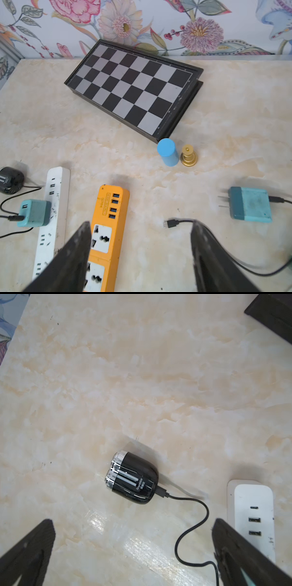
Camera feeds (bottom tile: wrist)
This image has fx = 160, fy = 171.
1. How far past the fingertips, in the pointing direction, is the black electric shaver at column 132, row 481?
Estimated 10 centimeters.
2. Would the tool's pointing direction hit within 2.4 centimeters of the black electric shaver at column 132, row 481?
no
